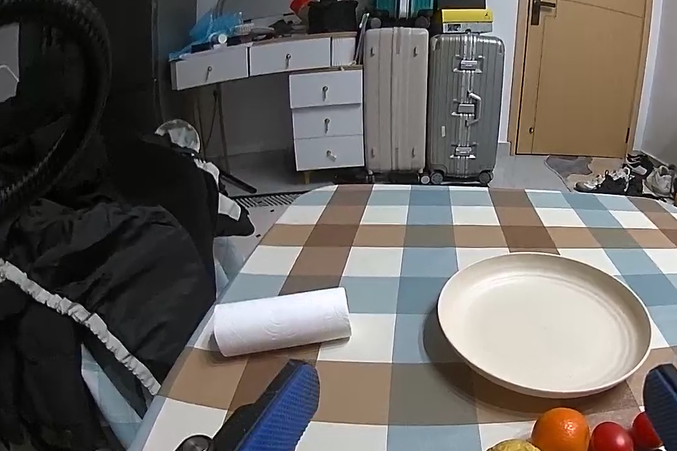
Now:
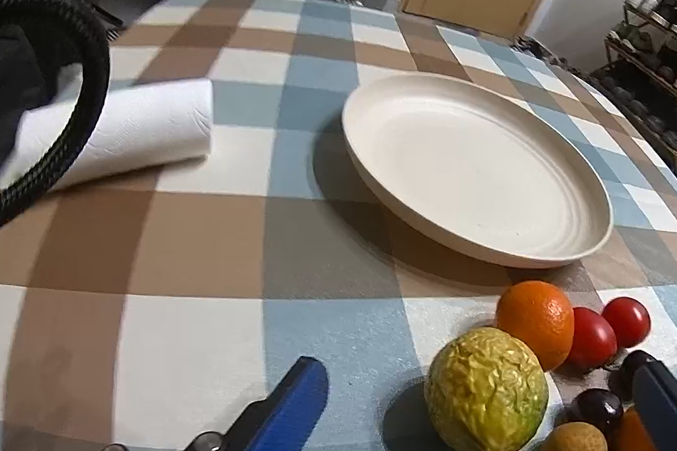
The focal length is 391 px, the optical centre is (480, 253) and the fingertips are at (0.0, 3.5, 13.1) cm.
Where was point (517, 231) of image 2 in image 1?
[571, 371]
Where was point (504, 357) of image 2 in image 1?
out of view
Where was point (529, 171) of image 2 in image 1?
[591, 315]
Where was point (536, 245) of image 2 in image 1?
[588, 378]
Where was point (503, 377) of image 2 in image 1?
out of view
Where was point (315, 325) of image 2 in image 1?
[419, 441]
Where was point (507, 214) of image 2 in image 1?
[564, 357]
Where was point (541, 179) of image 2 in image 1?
[601, 321]
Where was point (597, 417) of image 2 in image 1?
out of view
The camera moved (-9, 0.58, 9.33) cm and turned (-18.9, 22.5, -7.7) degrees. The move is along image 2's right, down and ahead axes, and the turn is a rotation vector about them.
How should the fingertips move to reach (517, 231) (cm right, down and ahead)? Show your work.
Match in image 1: (571, 371)
Lens distortion: small
With the camera's turn undone = (571, 371) rotated by (18.9, -22.5, 7.7) degrees = (407, 237)
Disparity in x = 407 - 517 = -110 px
Pixels from centre = 407 - 480 = -73 px
Depth = (focal length * move right - pixels from centre * move ahead) / disparity = (391 * (-9) - (-73) * 9.33) / (-110) = (-3519 - (-681.09)) / (-110) = -2837.91 / (-110) = 25.8 cm
Right of the camera = (x - centre x) * depth / focal length = (517 - 480) * 25.8 / 391 = 2.4 cm
Down from the camera = (y - centre y) * depth / focal length = (231 - 253) * 25.8 / 391 = -1.5 cm
Offset = (right, down, depth) - fingertips = (2.4, -1.5, 25.8) - (0.0, 3.5, 13.1) = (2.4, -5.0, 12.7) cm
Would the fingertips close on that exact spot? no
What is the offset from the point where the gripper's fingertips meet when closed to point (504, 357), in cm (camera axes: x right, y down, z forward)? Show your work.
Match in image 1: out of view, so can't triangulate
Depth ~ 13.7 cm
Right of the camera ~ 0.9 cm
Down from the camera ~ 3.8 cm
Offset = (right, down, depth) - fingertips = (0.9, 3.8, 13.7) - (0.0, 3.5, 13.1) = (0.9, 0.3, 0.6) cm
Would the fingertips close on that exact spot? maybe
